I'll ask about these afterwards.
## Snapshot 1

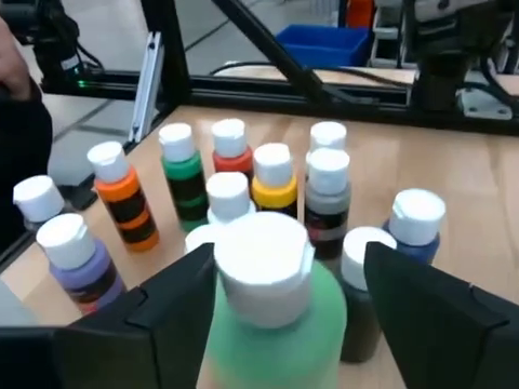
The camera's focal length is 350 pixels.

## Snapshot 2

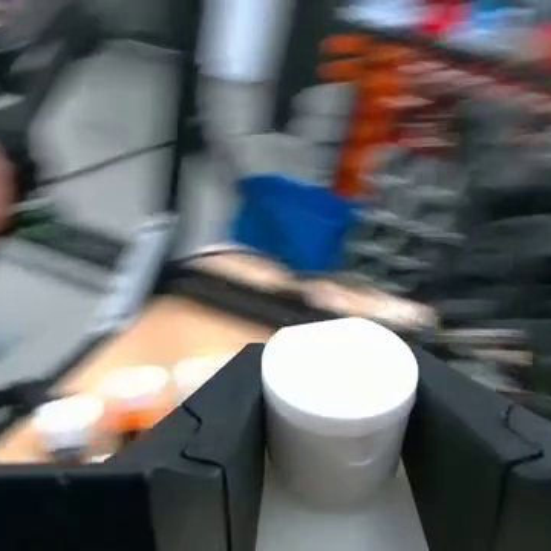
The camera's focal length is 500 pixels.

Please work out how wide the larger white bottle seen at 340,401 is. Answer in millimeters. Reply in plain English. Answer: Somewhere near 25 millimetres.
